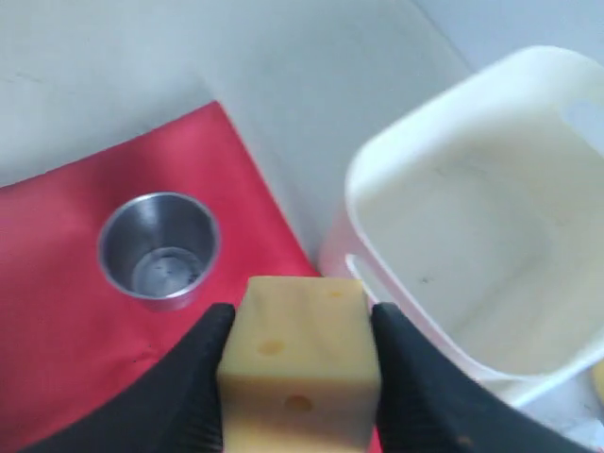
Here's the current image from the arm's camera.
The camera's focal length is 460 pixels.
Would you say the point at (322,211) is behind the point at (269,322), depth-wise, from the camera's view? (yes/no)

yes

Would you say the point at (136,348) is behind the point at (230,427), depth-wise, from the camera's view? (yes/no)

yes

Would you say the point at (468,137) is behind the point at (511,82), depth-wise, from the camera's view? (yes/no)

yes

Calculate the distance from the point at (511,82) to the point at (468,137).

Just about 0.073 meters.

